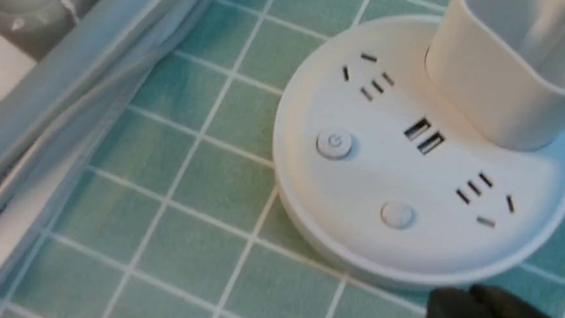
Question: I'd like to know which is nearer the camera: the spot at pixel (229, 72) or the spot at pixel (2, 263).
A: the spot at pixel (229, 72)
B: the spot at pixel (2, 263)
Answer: B

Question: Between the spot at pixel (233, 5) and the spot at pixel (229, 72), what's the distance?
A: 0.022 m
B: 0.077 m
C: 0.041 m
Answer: C

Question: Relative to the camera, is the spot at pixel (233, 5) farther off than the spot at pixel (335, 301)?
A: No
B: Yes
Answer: B

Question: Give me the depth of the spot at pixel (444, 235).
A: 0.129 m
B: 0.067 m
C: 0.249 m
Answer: C

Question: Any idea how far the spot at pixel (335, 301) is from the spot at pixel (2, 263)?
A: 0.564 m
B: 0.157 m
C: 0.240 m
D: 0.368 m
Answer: B

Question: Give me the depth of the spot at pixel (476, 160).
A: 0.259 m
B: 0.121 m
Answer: A

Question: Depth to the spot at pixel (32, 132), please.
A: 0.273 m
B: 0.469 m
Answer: A

